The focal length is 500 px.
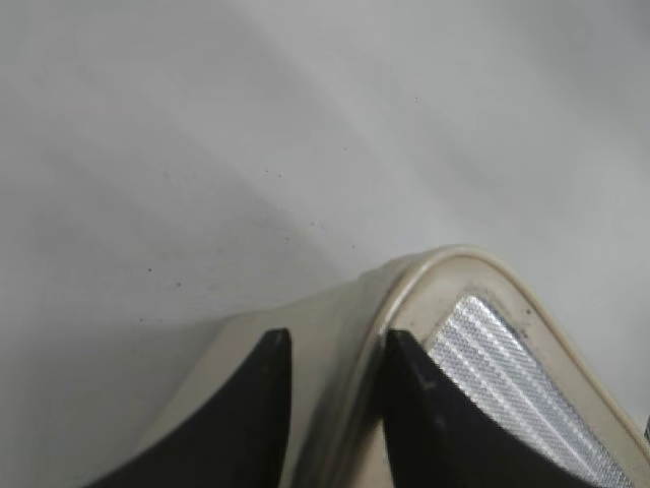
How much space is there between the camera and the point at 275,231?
0.640ft

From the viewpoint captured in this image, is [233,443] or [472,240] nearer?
[233,443]

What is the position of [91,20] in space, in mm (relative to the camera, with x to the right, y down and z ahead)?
(-82, -73, 176)

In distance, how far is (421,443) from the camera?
0.079 metres

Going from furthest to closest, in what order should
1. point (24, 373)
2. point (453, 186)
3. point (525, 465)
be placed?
point (453, 186) → point (24, 373) → point (525, 465)

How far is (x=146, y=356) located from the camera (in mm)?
170

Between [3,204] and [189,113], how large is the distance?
0.223ft

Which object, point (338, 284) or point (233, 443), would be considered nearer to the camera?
point (233, 443)

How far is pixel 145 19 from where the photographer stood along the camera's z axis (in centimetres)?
18.3

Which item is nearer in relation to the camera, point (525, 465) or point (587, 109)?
point (525, 465)

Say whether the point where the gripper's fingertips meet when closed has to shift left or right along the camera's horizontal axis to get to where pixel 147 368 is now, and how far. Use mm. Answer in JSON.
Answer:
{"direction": "left", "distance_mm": 63}

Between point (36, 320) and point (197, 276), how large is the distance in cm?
5.1

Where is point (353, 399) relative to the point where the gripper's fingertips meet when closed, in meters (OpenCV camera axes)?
(0.003, 0.004, -0.013)

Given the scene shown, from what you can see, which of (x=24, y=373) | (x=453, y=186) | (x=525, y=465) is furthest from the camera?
(x=453, y=186)

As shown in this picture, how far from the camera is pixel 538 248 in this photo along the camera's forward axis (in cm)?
24.7

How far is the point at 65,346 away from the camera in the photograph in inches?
6.36

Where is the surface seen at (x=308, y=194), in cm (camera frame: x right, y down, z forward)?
(-0.8, -1.4, 20.3)

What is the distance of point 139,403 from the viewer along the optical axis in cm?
16.7

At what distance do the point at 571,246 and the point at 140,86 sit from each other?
0.705 feet

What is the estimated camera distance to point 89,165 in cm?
17.1

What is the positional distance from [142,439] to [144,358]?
0.086ft

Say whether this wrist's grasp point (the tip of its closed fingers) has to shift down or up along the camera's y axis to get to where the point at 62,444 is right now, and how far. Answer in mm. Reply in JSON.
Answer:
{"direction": "down", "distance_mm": 35}

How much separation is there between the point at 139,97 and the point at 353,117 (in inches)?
3.41

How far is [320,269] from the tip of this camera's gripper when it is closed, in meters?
0.081

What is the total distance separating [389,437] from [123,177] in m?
0.125

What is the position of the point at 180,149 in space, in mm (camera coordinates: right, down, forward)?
(-54, -29, 184)

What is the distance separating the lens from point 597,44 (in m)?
0.283
